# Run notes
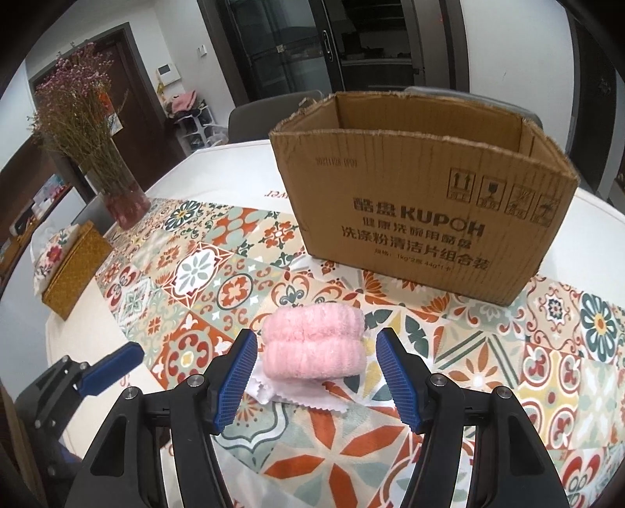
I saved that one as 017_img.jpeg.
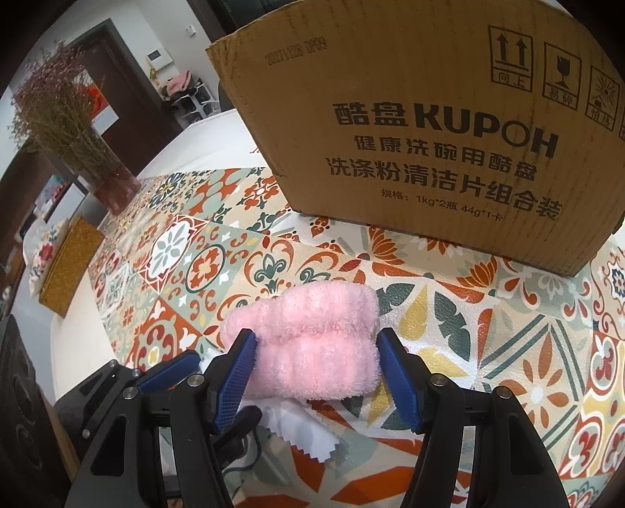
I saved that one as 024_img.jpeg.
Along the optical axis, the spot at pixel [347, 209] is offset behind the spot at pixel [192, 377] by 8.8 centimetres.
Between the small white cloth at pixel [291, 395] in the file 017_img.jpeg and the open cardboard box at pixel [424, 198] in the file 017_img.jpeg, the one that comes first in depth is the open cardboard box.
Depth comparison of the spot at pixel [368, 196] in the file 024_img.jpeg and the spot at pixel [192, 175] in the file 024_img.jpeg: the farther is the spot at pixel [192, 175] in the file 024_img.jpeg.
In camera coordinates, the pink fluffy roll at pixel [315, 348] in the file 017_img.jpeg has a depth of 14.9 centimetres.
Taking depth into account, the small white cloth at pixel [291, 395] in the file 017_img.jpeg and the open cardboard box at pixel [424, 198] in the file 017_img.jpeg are 18.0 centimetres apart.
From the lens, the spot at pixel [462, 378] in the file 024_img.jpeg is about 10.1 centimetres away.
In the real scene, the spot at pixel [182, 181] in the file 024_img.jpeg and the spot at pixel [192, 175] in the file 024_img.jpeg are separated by 2.9 centimetres, point to point.
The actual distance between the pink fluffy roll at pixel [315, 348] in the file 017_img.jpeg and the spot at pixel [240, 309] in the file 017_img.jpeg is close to 13.5 centimetres.
